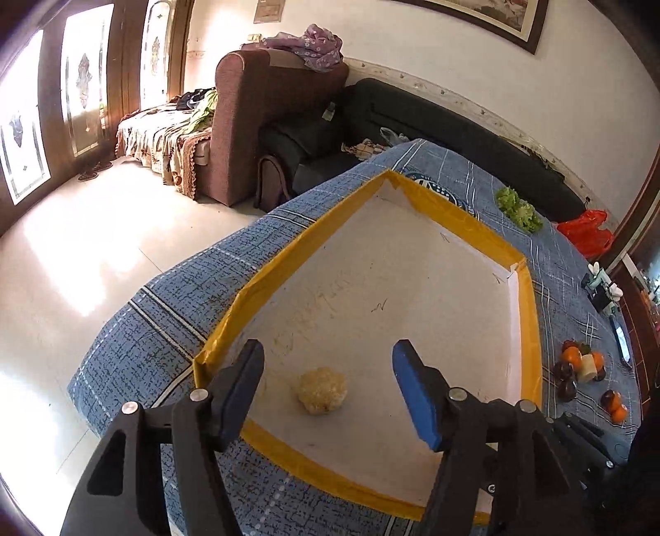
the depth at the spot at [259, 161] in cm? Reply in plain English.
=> Looks like 126.3cm.
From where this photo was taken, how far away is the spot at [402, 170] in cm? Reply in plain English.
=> 40.8cm.
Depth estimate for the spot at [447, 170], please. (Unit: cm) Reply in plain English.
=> 49.9cm from the camera.
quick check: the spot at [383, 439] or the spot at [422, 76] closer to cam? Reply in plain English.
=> The spot at [383, 439] is closer.
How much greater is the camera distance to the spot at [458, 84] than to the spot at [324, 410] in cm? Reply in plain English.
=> 100.7cm farther.
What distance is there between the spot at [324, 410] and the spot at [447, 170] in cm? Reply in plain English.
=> That's roughly 56.1cm.
